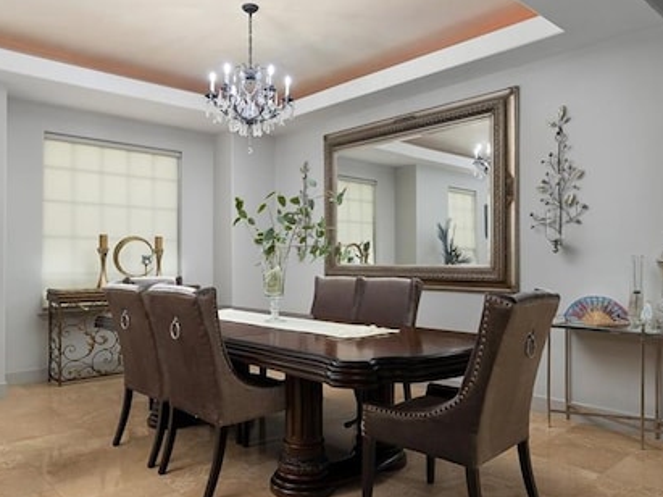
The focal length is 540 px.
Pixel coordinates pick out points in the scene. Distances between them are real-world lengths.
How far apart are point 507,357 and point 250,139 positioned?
15.4ft

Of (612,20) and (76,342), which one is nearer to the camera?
(612,20)

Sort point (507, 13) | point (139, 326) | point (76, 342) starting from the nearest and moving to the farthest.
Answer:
point (139, 326) < point (507, 13) < point (76, 342)

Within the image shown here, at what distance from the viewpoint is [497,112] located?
4.16 m

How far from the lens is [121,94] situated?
4758 mm

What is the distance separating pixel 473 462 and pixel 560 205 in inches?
96.8

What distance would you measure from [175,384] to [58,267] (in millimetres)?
3102

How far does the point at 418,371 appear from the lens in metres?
2.14

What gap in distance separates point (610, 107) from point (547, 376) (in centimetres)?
188

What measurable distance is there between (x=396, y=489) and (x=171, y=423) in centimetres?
117

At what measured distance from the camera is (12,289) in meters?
4.78

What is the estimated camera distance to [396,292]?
3.48 m

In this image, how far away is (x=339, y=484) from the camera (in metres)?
2.55

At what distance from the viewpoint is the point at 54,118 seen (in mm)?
5062

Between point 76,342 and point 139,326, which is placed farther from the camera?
point 76,342

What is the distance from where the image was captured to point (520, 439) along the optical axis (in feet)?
7.19

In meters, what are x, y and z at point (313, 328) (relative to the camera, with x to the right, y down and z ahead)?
(-0.10, 0.45, 2.99)

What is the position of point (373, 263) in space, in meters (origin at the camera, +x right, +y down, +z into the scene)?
(0.41, 0.15, 5.22)

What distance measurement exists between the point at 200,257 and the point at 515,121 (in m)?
3.68

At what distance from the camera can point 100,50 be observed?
4382 mm

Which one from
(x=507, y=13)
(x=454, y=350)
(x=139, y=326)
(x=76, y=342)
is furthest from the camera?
(x=76, y=342)

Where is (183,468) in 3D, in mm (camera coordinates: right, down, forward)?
(-781, 1159, 2777)

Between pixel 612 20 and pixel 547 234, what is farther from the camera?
pixel 547 234
